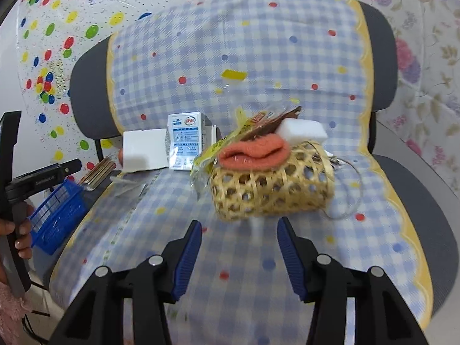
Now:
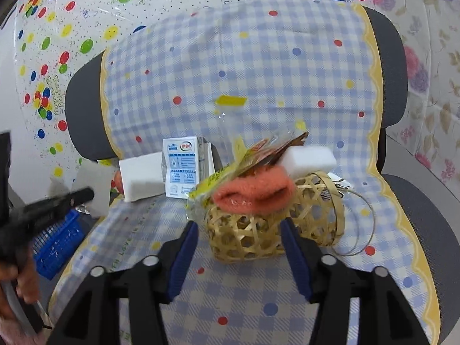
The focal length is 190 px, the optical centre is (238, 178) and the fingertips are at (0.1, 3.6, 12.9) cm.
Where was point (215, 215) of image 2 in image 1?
[219, 173]
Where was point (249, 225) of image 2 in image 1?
[249, 181]
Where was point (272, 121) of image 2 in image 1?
[269, 100]
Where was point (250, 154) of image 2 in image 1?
[249, 125]
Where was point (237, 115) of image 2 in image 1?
[237, 94]
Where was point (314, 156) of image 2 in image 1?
[307, 128]
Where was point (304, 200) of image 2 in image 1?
[298, 161]
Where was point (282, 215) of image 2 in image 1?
[279, 173]
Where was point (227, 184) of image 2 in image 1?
[230, 145]
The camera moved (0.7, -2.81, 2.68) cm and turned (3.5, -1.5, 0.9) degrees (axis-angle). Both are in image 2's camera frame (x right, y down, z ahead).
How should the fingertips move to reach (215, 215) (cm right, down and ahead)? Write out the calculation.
Same point in image 1: (219, 173)
Lens distortion: small
With the camera's turn undone = (219, 173) rotated by (-3.5, 1.5, -0.9) degrees = (224, 185)
Disparity in y = 185 - 215 = -30 px
Pixels from centre = 185 - 178 = 7 px
Depth = (focal length × move down - pixels from centre × move ahead) / disparity = (190 × (-2.81) - 7 × 2.68) / (-30) = (-533.9 - 18.76) / (-30) = -552.66 / (-30) = 18.4 cm
Right of the camera = (x - centre x) × depth / focal length = (215 - 238) × 18.4 / 190 = -2.2 cm
Down from the camera = (y - centre y) × depth / focal length = (215 - 178) × 18.4 / 190 = 3.6 cm
Offset = (right, down, depth) - fingertips = (-2.2, 3.6, 18.4) - (0.1, 3.6, 12.9) = (-2.3, 0.0, 5.5) cm
Would closing now pinch that exact spot? no
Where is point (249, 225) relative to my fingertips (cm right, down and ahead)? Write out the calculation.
Same point in image 1: (249, 181)
Lens distortion: small
With the camera's turn undone = (249, 181) rotated by (-3.5, 1.5, -0.9) degrees = (254, 192)
Disparity in y = 192 - 225 = -33 px
Pixels from centre = 192 - 178 = 14 px
Depth = (focal length × move down - pixels from centre × move ahead) / disparity = (190 × (-2.81) - 14 × 2.68) / (-33) = (-533.9 - 37.52) / (-33) = -571.42 / (-33) = 17.3 cm
Right of the camera = (x - centre x) × depth / focal length = (249 - 238) × 17.3 / 190 = 1.0 cm
Down from the camera = (y - centre y) × depth / focal length = (225 - 178) × 17.3 / 190 = 4.3 cm
Offset = (right, down, depth) - fingertips = (1.0, 4.3, 17.3) - (0.1, 3.6, 12.9) = (0.9, 0.7, 4.4) cm
Would closing now pinch that exact spot? no
